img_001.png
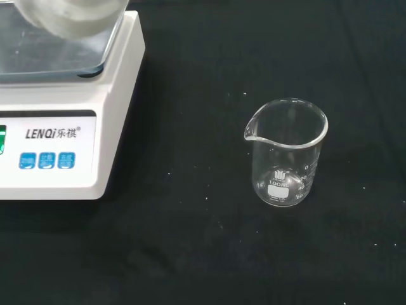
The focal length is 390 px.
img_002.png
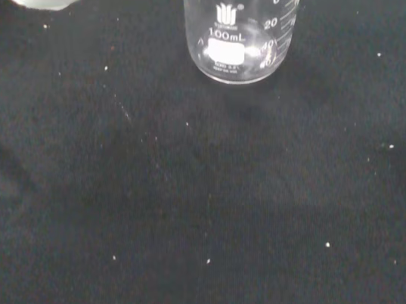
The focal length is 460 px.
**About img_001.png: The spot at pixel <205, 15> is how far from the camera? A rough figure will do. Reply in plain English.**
The spot at pixel <205, 15> has a depth from the camera of 53 centimeters.

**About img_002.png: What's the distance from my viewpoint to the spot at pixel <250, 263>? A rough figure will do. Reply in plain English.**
From the lens, the spot at pixel <250, 263> is about 18 centimeters away.

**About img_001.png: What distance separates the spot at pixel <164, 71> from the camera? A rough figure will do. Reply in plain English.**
The range from the camera to the spot at pixel <164, 71> is 45 centimeters.

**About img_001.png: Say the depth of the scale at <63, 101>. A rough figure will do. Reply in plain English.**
The distance between the lens and the scale at <63, 101> is 33 centimeters.

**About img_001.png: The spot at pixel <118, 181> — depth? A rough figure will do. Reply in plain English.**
From the lens, the spot at pixel <118, 181> is about 35 centimeters away.

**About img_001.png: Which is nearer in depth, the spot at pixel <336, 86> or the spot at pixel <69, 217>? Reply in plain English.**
Between the spot at pixel <336, 86> and the spot at pixel <69, 217>, the lens is nearest to the spot at pixel <69, 217>.

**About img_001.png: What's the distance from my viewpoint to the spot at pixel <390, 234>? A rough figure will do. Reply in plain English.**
The spot at pixel <390, 234> appears at a camera distance of 30 centimeters.

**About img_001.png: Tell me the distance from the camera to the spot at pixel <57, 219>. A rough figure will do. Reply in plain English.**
Seen from the camera, the spot at pixel <57, 219> lies at a depth of 32 centimeters.

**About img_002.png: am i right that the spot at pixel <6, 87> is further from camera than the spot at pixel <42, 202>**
Yep

